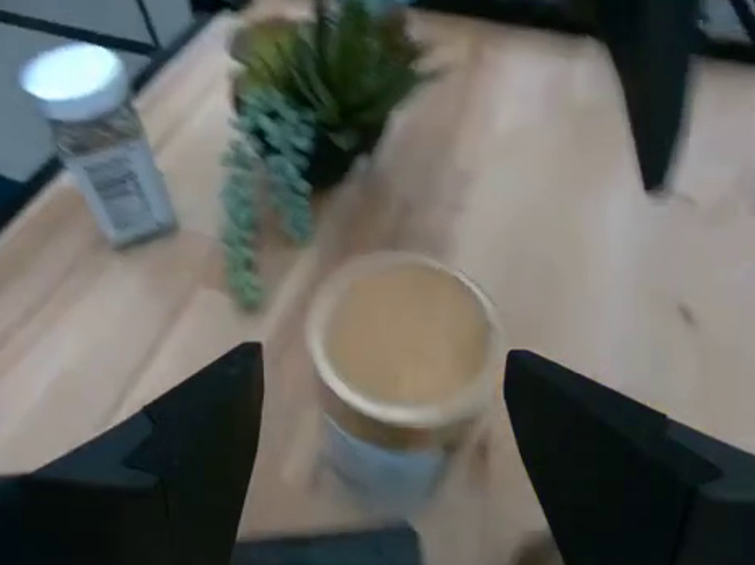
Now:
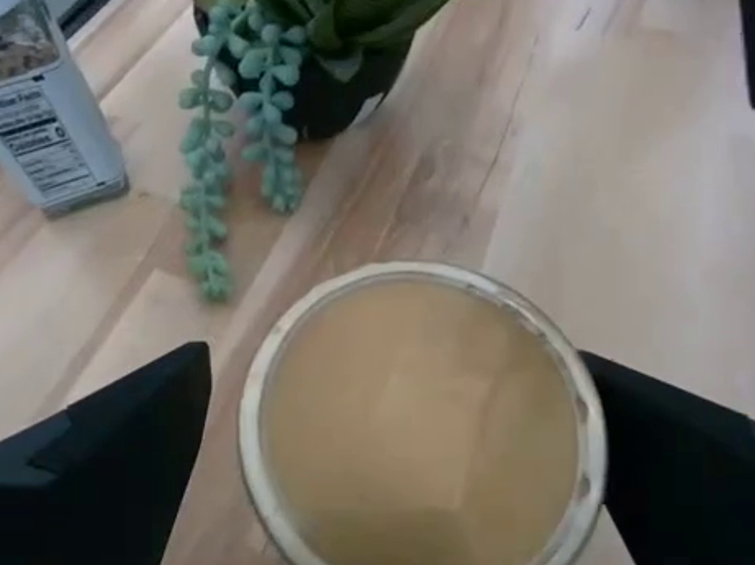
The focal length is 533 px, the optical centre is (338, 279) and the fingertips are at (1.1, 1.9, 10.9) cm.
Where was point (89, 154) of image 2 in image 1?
[153, 202]
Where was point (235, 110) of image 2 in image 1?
[262, 169]
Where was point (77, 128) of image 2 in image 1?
[147, 183]
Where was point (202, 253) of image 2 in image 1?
[239, 274]
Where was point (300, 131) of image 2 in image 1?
[313, 184]
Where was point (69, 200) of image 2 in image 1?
[136, 235]
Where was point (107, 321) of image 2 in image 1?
[167, 325]
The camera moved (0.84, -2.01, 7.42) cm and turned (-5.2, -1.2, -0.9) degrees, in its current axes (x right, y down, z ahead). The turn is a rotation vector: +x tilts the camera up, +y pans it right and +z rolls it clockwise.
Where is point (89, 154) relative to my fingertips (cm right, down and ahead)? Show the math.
Same point in image 1: (153, 202)
Lens distortion: small
With the camera's turn undone = (153, 202) rotated by (5.2, 1.2, 0.9) degrees = (164, 150)
Parallax in x = 164 - 89 = 75 px
Pixels from centre = 164 - 338 = -174 px
Depth = (focal length × move right - pixels from centre × move ahead) / parallax = (533 × 0.84 - (-174) × 7.42) / 75 = (447.72 - (-1291.08)) / 75 = 1738.8 / 75 = 23.2 cm
Right of the camera = (x - centre x) × depth / focal length = (89 - 338) × 23.2 / 533 = -10.8 cm
Down from the camera = (y - centre y) × depth / focal length = (154 - 279) × 23.2 / 533 = -5.4 cm
Offset = (right, down, depth) - fingertips = (-10.8, -5.4, 23.2) - (1.1, 1.9, 10.9) = (-11.9, -7.3, 12.3) cm
Is that point where the fingertips would close? no
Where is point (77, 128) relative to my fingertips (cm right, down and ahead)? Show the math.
Same point in image 1: (147, 183)
Lens distortion: small
With the camera's turn undone = (147, 183) rotated by (5.2, 1.2, 0.9) degrees = (158, 130)
Parallax in x = 158 - 77 = 81 px
Pixels from centre = 158 - 338 = -180 px
Depth = (focal length × move right - pixels from centre × move ahead) / parallax = (533 × 0.84 - (-180) × 7.42) / 81 = (447.72 - (-1335.6)) / 81 = 1783.32 / 81 = 22.0 cm
Right of the camera = (x - centre x) × depth / focal length = (77 - 338) × 22.0 / 533 = -10.8 cm
Down from the camera = (y - centre y) × depth / focal length = (128 - 279) × 22.0 / 533 = -6.2 cm
Offset = (right, down, depth) - fingertips = (-10.8, -6.2, 22.0) - (1.1, 1.9, 10.9) = (-11.9, -8.1, 11.1) cm
Is that point where the fingertips would close? no
